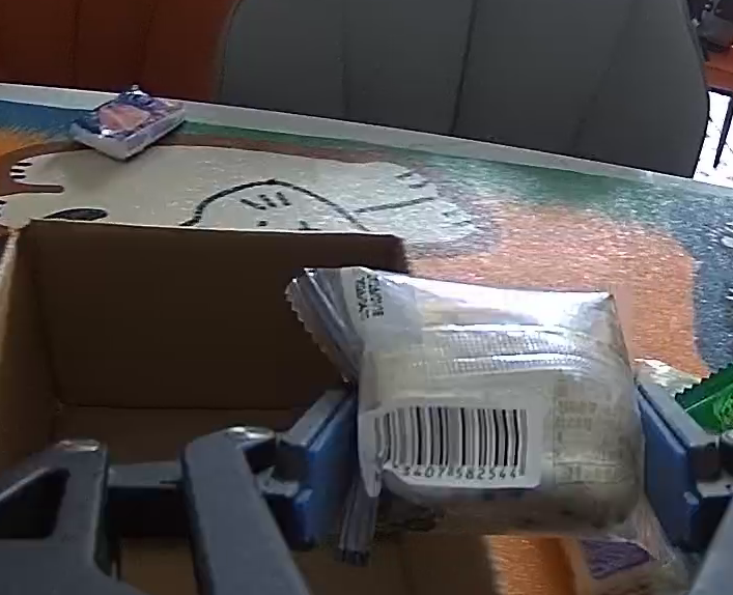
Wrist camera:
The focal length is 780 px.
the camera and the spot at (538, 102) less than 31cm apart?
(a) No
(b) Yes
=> a
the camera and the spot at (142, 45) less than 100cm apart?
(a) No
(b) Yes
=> b
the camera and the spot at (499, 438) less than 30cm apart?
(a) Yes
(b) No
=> a
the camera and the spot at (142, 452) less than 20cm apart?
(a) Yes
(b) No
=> b
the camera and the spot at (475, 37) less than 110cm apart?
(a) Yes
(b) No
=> a
